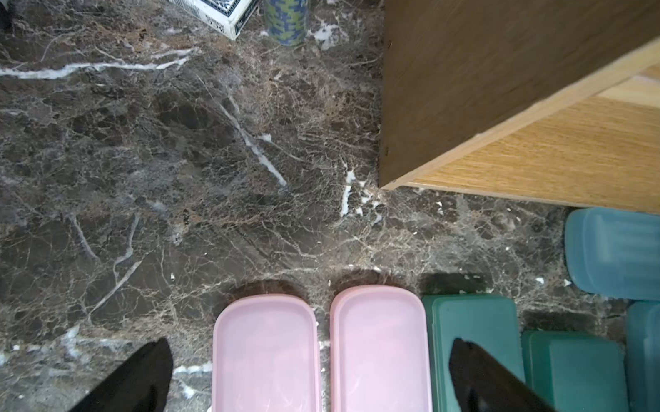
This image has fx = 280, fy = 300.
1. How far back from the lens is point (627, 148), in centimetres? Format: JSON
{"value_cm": 28.9}
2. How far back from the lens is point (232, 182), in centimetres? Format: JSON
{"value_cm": 22.8}
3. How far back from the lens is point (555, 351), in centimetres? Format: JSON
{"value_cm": 23.5}
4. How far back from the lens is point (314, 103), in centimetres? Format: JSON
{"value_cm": 25.3}
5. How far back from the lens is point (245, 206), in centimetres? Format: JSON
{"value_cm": 22.7}
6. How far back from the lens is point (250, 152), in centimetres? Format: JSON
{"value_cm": 23.5}
